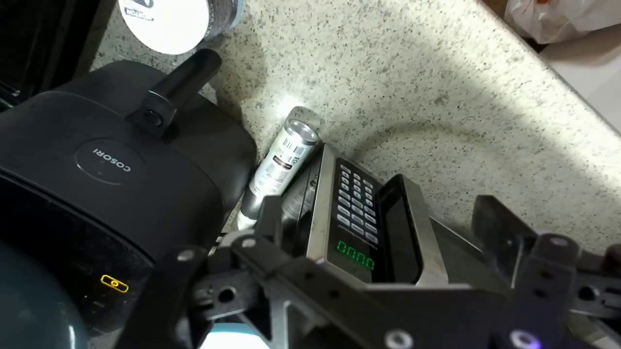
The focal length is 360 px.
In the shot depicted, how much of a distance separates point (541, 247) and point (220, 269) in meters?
0.102

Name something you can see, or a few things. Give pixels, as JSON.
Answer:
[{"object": "silver can", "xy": [279, 167]}]

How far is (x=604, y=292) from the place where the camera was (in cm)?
11.1

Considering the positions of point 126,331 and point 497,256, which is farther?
point 497,256

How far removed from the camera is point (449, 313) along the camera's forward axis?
0.288 feet

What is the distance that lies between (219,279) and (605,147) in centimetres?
39.7

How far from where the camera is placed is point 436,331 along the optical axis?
3.23 inches

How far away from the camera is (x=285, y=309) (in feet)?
0.303

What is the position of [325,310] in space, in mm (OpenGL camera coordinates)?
(3, -31, -80)

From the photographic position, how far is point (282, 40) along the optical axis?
336mm

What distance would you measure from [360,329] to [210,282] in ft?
0.183

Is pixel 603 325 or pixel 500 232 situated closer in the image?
pixel 603 325

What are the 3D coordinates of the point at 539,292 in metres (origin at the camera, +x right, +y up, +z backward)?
(0.055, -0.028, -0.086)

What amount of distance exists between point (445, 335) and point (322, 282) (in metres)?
0.031

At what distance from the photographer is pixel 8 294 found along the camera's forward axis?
249 millimetres

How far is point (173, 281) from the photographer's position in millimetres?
97

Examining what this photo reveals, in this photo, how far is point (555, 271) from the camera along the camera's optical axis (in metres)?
0.095

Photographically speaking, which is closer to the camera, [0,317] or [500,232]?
[500,232]
